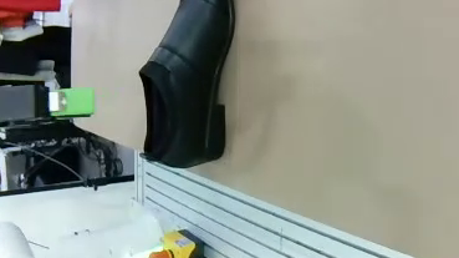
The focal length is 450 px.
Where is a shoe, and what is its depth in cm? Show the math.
Pixel: (185, 117)
Endpoints: (153, 54), (225, 59)
Size in the image = sqrt((225 - 153)**2 + (59 - 54)**2) = 72 px
Actual size ~ 8.6 cm
Distance from the camera = focal length * actual size / size in the image = 450 * 8.6 / 72 = 53.8 cm
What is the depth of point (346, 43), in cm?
41.9
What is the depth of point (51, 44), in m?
1.863
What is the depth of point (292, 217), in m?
0.690
